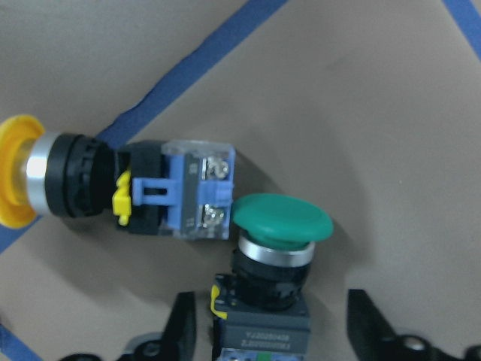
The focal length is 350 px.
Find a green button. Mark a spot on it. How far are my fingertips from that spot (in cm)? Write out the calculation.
Where the fingertips would meet: at (269, 306), depth ≈ 16.0 cm
Green button: at (281, 222), depth ≈ 11.8 cm
Forward = object depth − fingertip depth = 11.8 − 16.0 = -4.2 cm
Right of the fingertips ≈ 0.1 cm
Down from the fingertips ≈ -4.4 cm
Total distance = √(forward² + right² + down²) = √((-4.2)² + 0.1² + (-4.4)²) = 6.1 cm
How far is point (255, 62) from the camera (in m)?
0.14
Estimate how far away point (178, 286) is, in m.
0.16
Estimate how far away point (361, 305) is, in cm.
13.5
